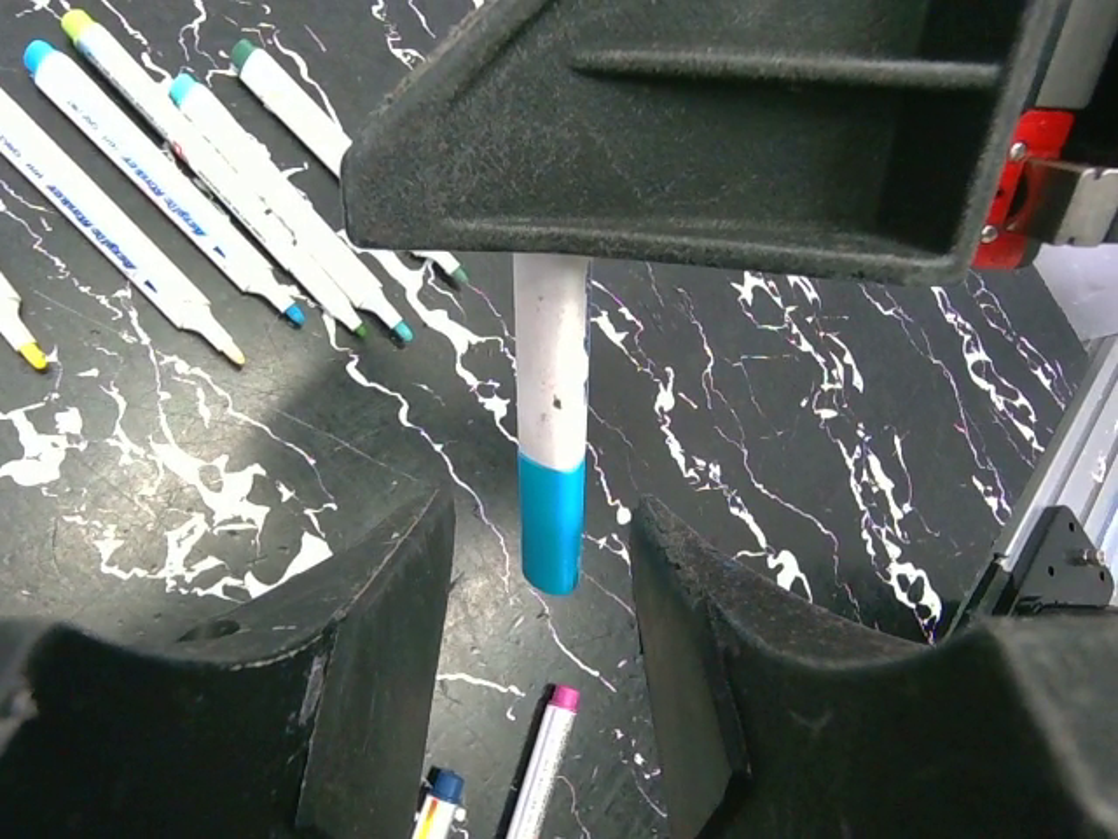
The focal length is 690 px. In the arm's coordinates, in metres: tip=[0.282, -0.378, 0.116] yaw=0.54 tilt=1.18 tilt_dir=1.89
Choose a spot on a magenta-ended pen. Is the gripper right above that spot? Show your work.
Magenta-ended pen: at (552, 743)
Going straight down, the gripper lands at: (538, 511)
Gap right in the image ~ 0.055 m
Gap up in the image ~ -0.067 m
Image right, in the arm's axes = (cos(yaw), sin(yaw)) = (cos(0.54), sin(0.54)) = (0.858, 0.514)
Image up, in the arm's axes = (-sin(yaw), cos(yaw)) = (-0.514, 0.858)
Move = gap right * image right + gap up * image up = 0.055 * (0.858, 0.514) + (-0.067) * (-0.514, 0.858) = (0.082, -0.029) m
New position = tip + move = (0.282, -0.378) + (0.082, -0.029) = (0.364, -0.407) m
Length of the move = sqrt(0.082**2 + (-0.029)**2) = 0.087 m
Lined up (within 0.02 m)? 0.087 >= 0.02, so no
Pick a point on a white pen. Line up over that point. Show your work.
White pen: at (28, 149)
Going straight down, the gripper lands at: (538, 511)
Gap right in the image ~ -0.122 m
Gap up in the image ~ 0.107 m
Image right, in the arm's axes = (cos(yaw), sin(yaw)) = (cos(0.54), sin(0.54)) = (0.858, 0.514)
Image up, in the arm's axes = (-sin(yaw), cos(yaw)) = (-0.514, 0.858)
Move = gap right * image right + gap up * image up = -0.122 * (0.858, 0.514) + 0.107 * (-0.514, 0.858) = (-0.160, 0.029) m
New position = tip + move = (0.282, -0.378) + (-0.160, 0.029) = (0.122, -0.349) m
Length of the move = sqrt((-0.160)**2 + 0.029**2) = 0.163 m
Lined up already (within 0.02 m)? 0.163 >= 0.02, so no
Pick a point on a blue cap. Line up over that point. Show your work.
Blue cap: at (37, 51)
Going straight down, the gripper lands at: (538, 511)
Gap right in the image ~ -0.125 m
Gap up in the image ~ 0.139 m
Image right, in the arm's axes = (cos(yaw), sin(yaw)) = (cos(0.54), sin(0.54)) = (0.858, 0.514)
Image up, in the arm's axes = (-sin(yaw), cos(yaw)) = (-0.514, 0.858)
Move = gap right * image right + gap up * image up = -0.125 * (0.858, 0.514) + 0.139 * (-0.514, 0.858) = (-0.179, 0.055) m
New position = tip + move = (0.282, -0.378) + (-0.179, 0.055) = (0.103, -0.323) m
Length of the move = sqrt((-0.179)**2 + 0.055**2) = 0.187 m
Lined up already (within 0.02 m)? 0.187 >= 0.02, so no
